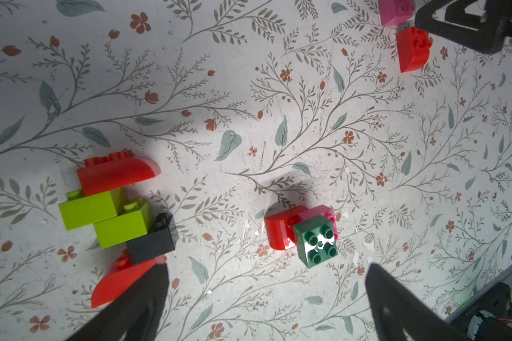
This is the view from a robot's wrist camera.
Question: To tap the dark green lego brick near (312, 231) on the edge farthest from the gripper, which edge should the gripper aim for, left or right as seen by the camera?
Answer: right

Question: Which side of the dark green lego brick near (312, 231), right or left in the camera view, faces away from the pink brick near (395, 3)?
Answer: left

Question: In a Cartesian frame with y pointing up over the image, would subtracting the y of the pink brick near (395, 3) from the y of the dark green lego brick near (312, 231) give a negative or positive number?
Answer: negative

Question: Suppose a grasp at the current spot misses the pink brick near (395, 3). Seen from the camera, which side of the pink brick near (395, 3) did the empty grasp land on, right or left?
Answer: left

